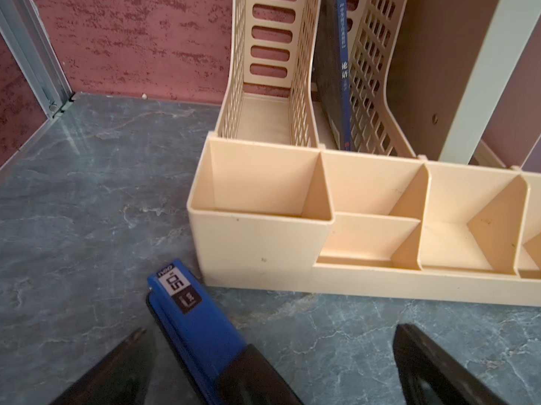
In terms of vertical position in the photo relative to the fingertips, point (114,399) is further down.
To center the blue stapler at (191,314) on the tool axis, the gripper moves 0.049 m to the left and 0.038 m down.
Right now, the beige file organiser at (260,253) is 0.070 m from the gripper tips.
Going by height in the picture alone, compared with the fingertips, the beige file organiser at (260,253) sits higher.
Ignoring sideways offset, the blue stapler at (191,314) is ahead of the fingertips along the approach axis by 0.040 m.
